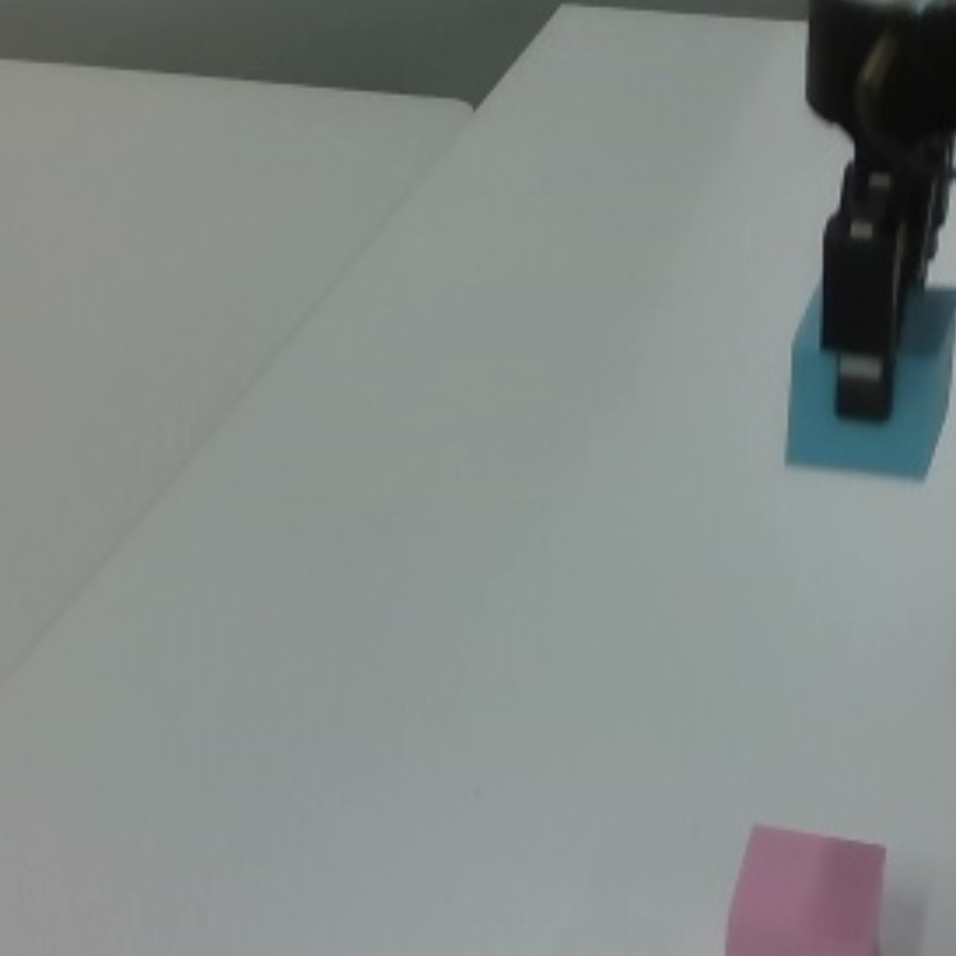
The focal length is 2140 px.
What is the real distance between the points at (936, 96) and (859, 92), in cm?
2.8
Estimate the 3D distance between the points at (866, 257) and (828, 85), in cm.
6.8
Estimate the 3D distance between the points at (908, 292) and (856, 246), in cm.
11.8
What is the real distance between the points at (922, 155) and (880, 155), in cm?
3.4
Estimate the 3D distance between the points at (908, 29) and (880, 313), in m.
0.107
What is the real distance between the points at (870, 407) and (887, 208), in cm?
9.4
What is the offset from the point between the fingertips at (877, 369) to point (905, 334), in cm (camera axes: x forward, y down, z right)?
1.9, -1.7, 1.6
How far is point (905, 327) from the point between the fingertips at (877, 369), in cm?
3.1
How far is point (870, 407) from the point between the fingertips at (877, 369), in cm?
3.5
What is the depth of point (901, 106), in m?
0.804
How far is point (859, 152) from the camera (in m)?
0.821
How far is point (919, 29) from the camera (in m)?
0.785
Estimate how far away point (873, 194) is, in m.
0.818
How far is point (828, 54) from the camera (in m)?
0.813
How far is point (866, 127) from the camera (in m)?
0.814
